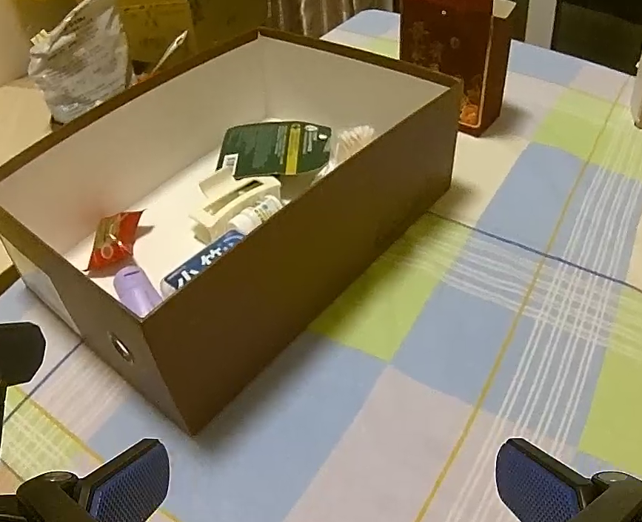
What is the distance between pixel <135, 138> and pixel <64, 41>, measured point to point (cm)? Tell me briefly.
About 81.6 cm apart.
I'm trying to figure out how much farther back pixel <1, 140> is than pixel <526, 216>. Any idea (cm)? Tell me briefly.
Pixel <1, 140> is farther by 75.3 cm.
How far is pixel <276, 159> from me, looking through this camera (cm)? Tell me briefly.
Roughly 51.2 cm.
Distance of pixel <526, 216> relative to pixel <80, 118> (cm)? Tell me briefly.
40.9 cm
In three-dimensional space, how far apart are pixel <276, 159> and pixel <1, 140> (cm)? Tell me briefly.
Estimated: 110.2 cm.
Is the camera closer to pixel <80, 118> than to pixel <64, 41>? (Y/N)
Y.
